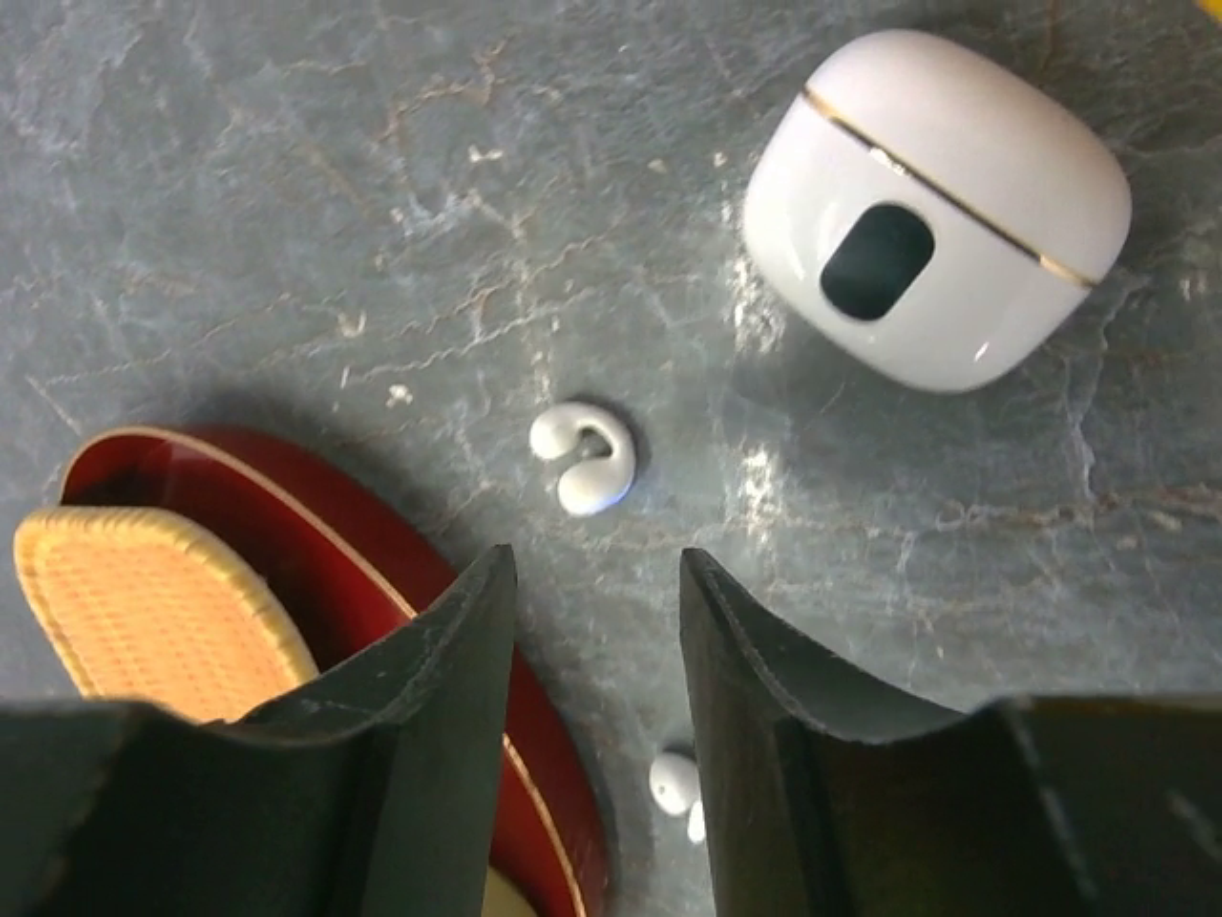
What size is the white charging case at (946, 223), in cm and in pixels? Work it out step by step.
True size ~ 5.2 cm
Edges: (785, 116), (1074, 308)
Size in the image = sqrt((1074 - 785)**2 + (308 - 116)**2) = 347 px
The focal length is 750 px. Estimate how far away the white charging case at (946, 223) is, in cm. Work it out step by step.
Depth = focal length * true size / size in the image = 750 * 5.2 / 347 = 11.2 cm
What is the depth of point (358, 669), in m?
0.088
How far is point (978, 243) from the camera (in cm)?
10.4
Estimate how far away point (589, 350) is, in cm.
17.7
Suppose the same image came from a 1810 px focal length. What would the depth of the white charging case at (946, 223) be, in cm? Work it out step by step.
Depth = focal length * true size / size in the image = 1810 * 5.2 / 347 = 27.1 cm
